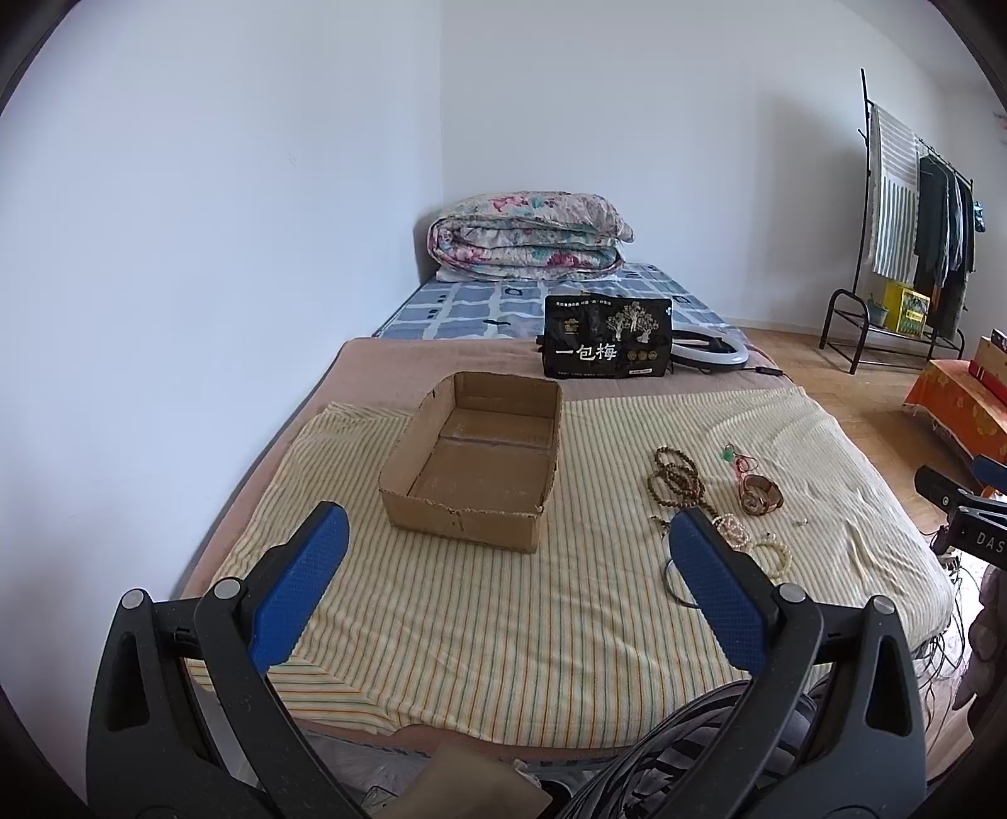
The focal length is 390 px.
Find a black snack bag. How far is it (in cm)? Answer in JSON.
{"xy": [608, 337], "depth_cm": 66.7}
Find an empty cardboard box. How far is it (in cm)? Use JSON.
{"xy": [479, 467], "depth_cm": 48.0}
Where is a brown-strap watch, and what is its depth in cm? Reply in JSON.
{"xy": [762, 498], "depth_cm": 40.9}
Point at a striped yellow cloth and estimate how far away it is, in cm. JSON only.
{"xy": [504, 605], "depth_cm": 32.1}
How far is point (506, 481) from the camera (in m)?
0.457
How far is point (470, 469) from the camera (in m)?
0.475
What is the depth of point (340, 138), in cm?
66.0
